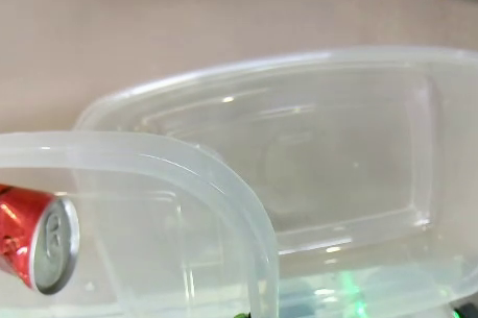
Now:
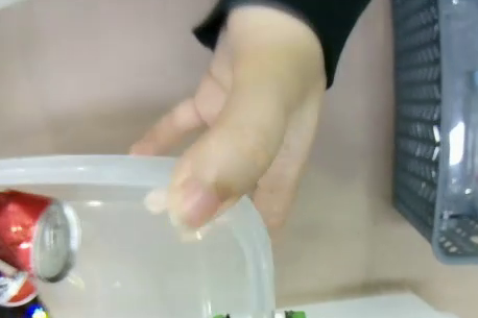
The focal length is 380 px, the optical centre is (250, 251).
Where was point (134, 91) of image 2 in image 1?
out of view
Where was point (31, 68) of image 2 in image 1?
out of view
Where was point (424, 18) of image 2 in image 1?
out of view
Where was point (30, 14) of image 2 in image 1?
out of view
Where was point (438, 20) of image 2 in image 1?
out of view
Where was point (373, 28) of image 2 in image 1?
out of view
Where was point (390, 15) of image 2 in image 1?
out of view
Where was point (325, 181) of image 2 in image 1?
out of view
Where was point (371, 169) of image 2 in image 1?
out of view
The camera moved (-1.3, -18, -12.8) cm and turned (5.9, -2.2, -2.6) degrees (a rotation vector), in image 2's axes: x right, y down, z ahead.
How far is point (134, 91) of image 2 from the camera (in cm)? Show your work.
Match in image 1: out of view, so can't triangulate
Depth ≈ 35.3 cm
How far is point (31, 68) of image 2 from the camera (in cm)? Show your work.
Match in image 1: out of view, so can't triangulate
Depth ≈ 33.6 cm
